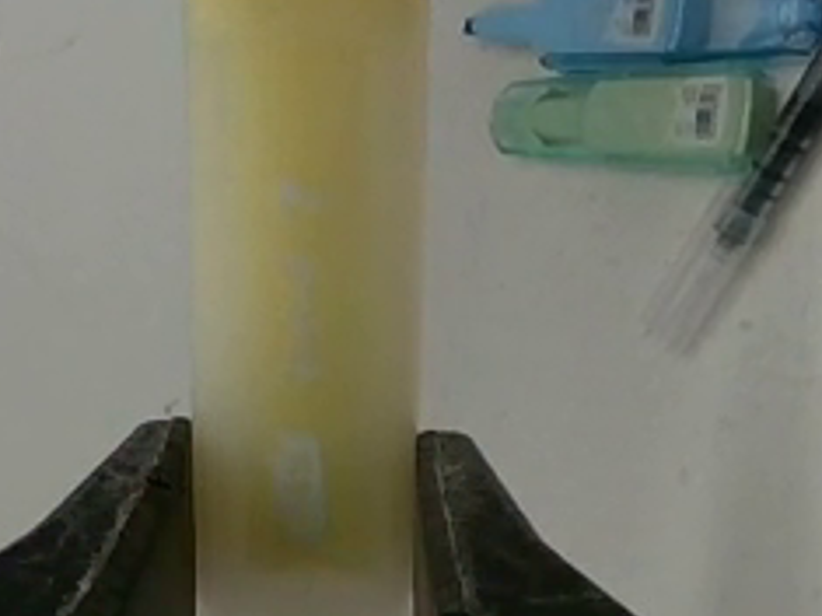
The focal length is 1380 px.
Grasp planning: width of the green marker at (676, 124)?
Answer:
0.9 inches
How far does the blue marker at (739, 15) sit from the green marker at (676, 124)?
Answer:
1.2 inches
